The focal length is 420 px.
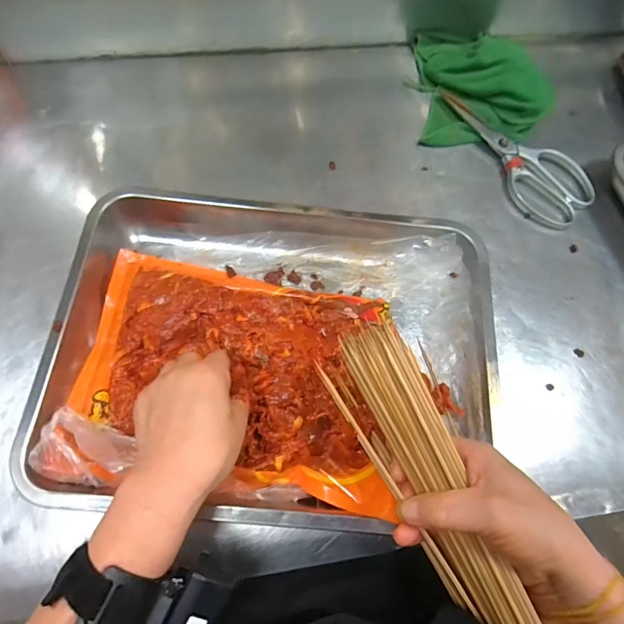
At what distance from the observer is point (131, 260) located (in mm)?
423

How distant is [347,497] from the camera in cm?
33.8

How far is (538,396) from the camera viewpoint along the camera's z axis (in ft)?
1.38

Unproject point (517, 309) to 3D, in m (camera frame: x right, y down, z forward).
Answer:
(0.219, -0.003, 0.449)

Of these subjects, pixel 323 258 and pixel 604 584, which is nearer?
pixel 604 584

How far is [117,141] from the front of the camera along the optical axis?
50.0cm

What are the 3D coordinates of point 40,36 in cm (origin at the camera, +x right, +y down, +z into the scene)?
(-33.0, -33.4, 51.4)

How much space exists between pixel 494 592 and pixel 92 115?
612 millimetres

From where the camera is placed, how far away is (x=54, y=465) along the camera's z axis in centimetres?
32.3

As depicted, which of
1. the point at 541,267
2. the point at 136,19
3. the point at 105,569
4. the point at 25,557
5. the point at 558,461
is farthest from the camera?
the point at 136,19

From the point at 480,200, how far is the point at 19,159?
534mm

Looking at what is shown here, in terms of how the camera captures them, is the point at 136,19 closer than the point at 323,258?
No

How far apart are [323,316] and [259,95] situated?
0.32 m

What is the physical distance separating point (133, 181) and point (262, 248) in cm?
18.6

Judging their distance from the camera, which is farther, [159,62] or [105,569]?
[159,62]

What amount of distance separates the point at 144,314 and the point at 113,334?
3.4 centimetres

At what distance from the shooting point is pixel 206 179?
1.650 feet

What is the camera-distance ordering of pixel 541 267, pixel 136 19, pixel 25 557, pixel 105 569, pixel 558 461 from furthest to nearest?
pixel 136 19
pixel 541 267
pixel 558 461
pixel 25 557
pixel 105 569

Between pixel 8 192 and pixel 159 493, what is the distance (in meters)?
0.40

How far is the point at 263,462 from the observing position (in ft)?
1.15

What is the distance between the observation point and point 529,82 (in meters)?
0.53

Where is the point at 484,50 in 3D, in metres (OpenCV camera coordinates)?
(0.215, -0.325, 0.530)

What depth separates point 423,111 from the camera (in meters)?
0.55
